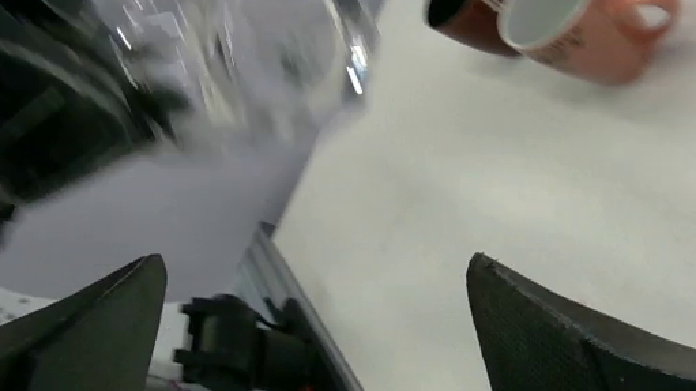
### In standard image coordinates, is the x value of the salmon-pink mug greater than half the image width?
yes

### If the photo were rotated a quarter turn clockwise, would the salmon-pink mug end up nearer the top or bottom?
bottom

